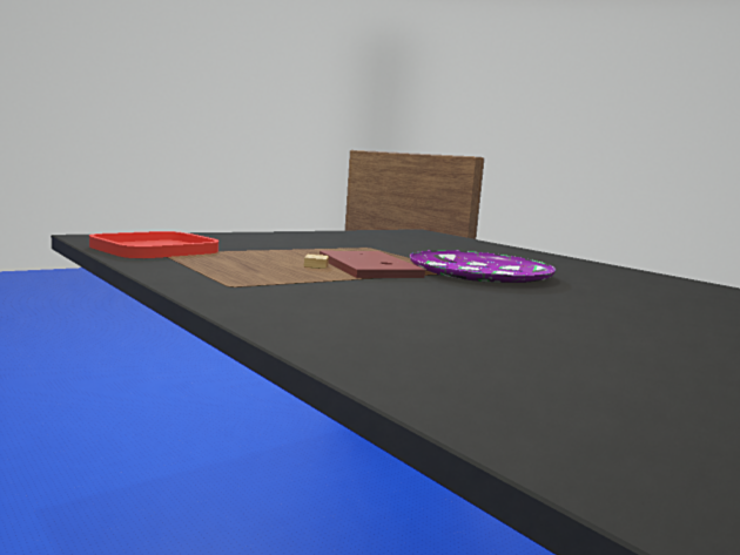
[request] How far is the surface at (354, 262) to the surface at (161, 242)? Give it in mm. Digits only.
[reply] 383
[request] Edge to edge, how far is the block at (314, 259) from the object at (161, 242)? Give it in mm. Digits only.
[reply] 171
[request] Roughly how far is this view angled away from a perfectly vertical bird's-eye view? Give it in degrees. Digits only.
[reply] 80
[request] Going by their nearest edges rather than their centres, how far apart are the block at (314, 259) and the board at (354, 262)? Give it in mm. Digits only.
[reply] 10
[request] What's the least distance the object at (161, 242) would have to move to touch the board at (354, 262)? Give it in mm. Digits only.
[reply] 177
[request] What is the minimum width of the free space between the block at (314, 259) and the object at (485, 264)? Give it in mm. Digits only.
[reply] 140
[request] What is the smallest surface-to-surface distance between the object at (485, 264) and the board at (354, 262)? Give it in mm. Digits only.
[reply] 6
